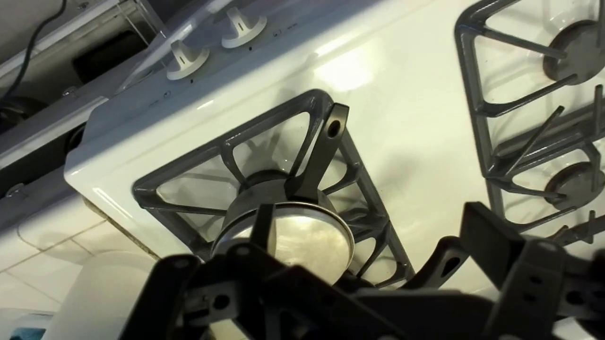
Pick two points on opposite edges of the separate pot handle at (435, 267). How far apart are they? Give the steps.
Physical size ≈ 2.8 cm
Edge pixels: (427, 261), (448, 278)
Size in the image = √((448 − 427)² + (278 − 261)²) = 27 px
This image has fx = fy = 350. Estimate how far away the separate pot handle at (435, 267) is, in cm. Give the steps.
Depth = focal length × physical size / size in the image = 350 × 2.8 / 27 = 36.3 cm
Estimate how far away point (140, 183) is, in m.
0.40
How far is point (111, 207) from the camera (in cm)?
42.0
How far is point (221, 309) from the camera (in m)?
0.12
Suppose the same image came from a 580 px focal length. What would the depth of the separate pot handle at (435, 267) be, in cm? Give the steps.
Depth = focal length × physical size / size in the image = 580 × 2.8 / 27 = 60.1 cm
